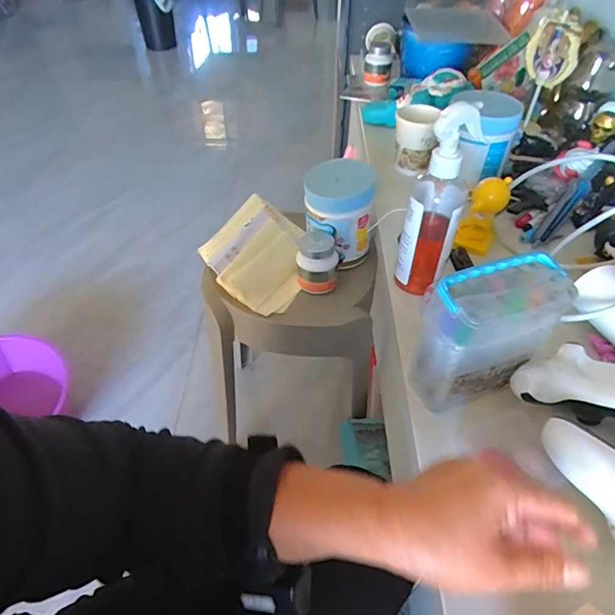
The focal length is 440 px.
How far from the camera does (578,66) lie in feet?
2.187

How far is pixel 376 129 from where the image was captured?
0.842 meters

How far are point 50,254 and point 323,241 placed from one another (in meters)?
1.090

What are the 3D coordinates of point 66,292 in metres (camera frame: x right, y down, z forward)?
(-0.679, -0.042, 1.254)

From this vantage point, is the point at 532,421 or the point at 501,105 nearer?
the point at 532,421

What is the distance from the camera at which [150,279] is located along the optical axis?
1277 millimetres

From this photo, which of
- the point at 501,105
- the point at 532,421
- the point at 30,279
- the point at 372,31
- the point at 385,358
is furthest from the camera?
the point at 30,279

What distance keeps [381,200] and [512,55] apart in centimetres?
30.6

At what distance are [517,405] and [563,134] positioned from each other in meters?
0.552

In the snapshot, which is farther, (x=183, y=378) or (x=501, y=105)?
(x=183, y=378)

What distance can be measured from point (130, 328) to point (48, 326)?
0.830 feet

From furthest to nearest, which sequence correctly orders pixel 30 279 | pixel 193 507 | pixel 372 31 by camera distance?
pixel 30 279
pixel 372 31
pixel 193 507

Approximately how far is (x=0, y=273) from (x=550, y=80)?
147.7cm

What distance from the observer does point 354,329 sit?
60.5cm

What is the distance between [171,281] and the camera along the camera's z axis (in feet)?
4.159

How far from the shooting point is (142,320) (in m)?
1.167

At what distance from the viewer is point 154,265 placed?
51.50 inches

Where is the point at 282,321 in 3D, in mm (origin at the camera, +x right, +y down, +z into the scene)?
(-33, 18, 592)

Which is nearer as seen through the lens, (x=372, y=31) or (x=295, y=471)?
(x=295, y=471)

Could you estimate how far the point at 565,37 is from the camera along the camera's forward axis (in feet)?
2.121

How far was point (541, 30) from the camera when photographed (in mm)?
695

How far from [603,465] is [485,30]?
875 mm

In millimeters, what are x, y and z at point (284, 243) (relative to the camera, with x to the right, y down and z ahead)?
(-34, -94, 654)
